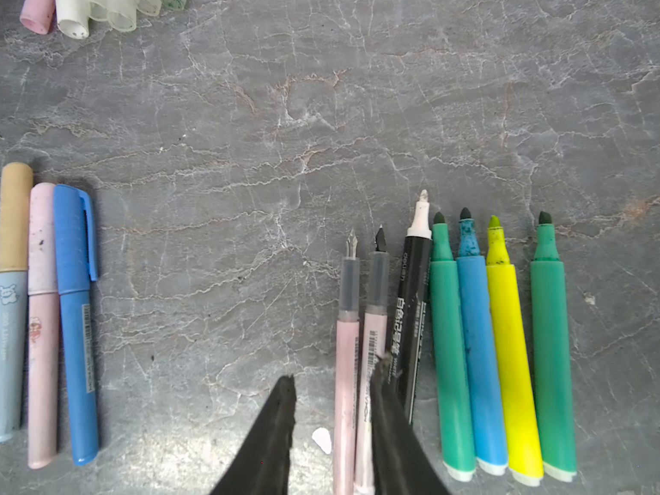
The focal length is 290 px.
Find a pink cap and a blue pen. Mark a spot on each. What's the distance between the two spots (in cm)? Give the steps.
Pink cap: at (42, 283), depth ≈ 15.5 cm
Blue pen: at (76, 266), depth ≈ 15.8 cm
Difference in the image plane ≈ 1.8 cm
Depth difference = 15.8 - 15.5 = 0.3 cm
Total distance = √(difference in the image plane² + depth difference²) = √(1.8² + 0.3²) = 1.8 cm
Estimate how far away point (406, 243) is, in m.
0.16
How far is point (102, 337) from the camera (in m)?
0.16
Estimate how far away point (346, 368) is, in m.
0.15
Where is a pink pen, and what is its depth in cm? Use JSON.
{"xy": [42, 410], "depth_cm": 14.9}
